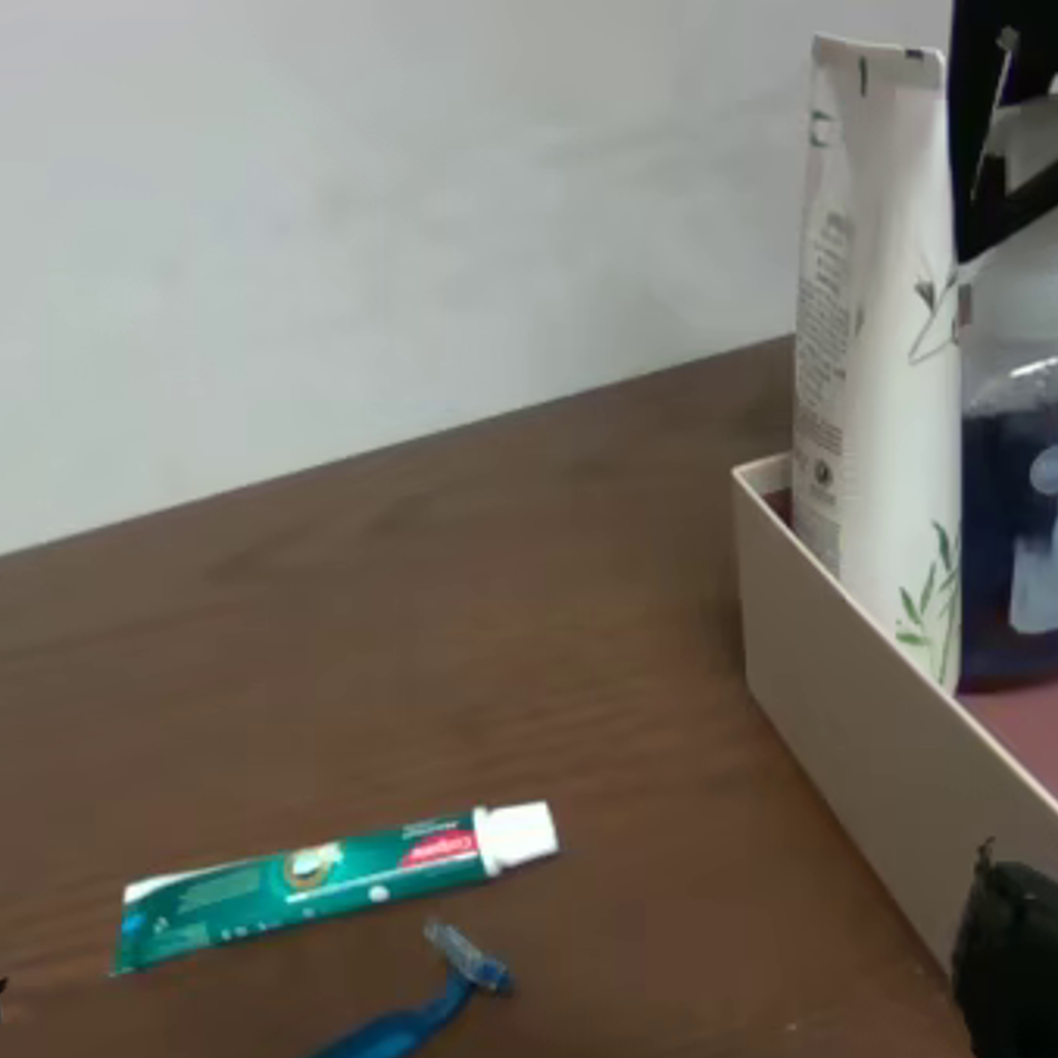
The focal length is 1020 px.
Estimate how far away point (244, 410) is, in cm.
59.4
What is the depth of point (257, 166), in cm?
53.2
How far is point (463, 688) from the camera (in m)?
0.41
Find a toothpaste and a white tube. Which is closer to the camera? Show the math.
Toothpaste: pixel (191, 909), depth ≈ 32.3 cm
White tube: pixel (878, 276), depth ≈ 23.6 cm
Comparison: 23.6 < 32.3
Closer to the camera: white tube
